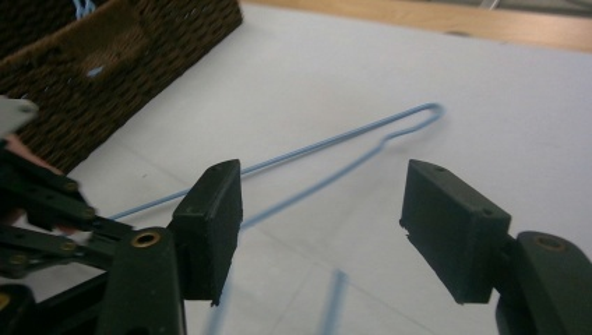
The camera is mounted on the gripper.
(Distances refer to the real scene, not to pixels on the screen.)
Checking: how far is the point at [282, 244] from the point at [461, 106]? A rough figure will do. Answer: About 20 centimeters.
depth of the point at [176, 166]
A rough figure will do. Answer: About 30 centimeters from the camera.
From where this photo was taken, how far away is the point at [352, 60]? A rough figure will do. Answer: Roughly 34 centimeters.
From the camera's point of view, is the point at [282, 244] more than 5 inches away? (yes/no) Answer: Yes
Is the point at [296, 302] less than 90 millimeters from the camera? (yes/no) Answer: No
